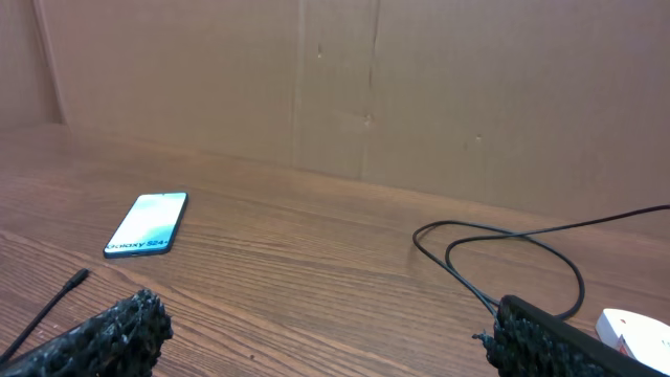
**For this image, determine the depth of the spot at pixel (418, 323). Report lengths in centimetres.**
33.9 cm.

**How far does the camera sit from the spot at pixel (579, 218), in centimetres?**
55.6 cm.

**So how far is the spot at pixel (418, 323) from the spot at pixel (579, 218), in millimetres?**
399 mm.

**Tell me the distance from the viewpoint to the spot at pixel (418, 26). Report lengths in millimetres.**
539 mm.

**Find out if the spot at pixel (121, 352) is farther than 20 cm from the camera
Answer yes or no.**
No.

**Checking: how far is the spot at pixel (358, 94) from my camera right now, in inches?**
24.0 in.

